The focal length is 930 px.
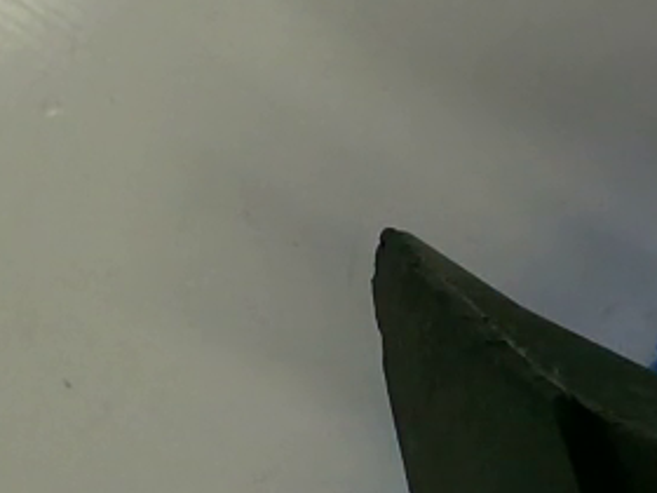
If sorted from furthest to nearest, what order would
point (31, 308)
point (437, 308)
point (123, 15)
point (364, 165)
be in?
point (31, 308)
point (364, 165)
point (123, 15)
point (437, 308)

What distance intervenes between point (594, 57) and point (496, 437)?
191mm

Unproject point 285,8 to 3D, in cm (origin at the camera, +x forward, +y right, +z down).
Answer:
(25.8, -1.2, -6.7)

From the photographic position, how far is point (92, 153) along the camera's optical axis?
27.7 centimetres

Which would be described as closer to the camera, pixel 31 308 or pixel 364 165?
pixel 364 165

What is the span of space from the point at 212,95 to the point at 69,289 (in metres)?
0.08

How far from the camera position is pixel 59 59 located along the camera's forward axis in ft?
0.87

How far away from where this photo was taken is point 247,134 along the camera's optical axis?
0.28 m

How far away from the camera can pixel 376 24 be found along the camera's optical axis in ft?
0.85

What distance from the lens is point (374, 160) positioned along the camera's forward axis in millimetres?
278

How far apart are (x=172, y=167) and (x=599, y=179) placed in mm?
125

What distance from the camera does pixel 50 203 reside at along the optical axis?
0.28m

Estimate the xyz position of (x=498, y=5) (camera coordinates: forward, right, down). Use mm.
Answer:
(258, 46, -66)

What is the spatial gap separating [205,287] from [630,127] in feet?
0.44

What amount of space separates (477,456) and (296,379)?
0.695ft

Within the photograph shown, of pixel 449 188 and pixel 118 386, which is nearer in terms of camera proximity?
pixel 449 188

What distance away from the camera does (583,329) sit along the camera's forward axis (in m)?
0.30

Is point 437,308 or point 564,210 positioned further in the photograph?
point 564,210

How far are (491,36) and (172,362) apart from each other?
14.6 centimetres

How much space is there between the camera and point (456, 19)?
260 mm

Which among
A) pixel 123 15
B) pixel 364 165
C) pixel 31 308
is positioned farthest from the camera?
pixel 31 308

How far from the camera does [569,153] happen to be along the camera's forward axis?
277mm

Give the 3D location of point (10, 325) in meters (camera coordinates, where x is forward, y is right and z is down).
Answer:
(0.304, -0.107, 0.027)
